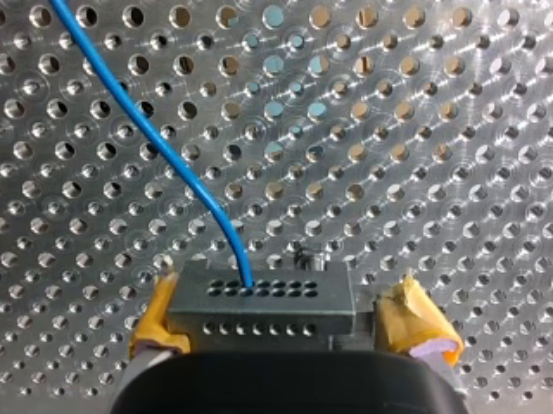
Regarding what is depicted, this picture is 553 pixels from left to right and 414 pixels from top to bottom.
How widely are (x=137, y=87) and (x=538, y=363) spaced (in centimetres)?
26.9

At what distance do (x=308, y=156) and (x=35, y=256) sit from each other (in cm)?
15.7

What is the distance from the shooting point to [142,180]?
263mm

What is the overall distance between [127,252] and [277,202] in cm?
8.6

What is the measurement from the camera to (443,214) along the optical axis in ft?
0.871

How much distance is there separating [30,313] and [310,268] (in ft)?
0.533

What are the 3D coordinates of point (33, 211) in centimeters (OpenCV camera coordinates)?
(-12.5, 0.2, 27.1)

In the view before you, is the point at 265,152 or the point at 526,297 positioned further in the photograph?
the point at 526,297

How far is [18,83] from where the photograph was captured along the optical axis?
24.4cm

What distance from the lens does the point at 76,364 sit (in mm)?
312

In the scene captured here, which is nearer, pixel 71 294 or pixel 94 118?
pixel 94 118

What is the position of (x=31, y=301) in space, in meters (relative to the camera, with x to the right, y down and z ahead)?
(-0.138, 0.053, 0.294)

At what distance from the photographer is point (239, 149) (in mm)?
258

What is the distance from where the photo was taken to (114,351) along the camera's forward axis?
30.7cm

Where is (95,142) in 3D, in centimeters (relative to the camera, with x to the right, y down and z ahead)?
(-8.8, -3.1, 25.5)

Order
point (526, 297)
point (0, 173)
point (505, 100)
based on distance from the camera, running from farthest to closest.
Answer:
point (526, 297)
point (0, 173)
point (505, 100)

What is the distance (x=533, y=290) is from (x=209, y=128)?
194 millimetres

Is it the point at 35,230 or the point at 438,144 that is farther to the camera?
the point at 35,230

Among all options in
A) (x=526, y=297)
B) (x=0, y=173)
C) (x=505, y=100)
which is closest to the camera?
(x=505, y=100)

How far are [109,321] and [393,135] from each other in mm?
188

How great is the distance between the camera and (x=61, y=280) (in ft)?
0.944

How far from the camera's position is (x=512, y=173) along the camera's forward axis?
0.840 ft

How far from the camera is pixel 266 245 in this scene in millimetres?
277
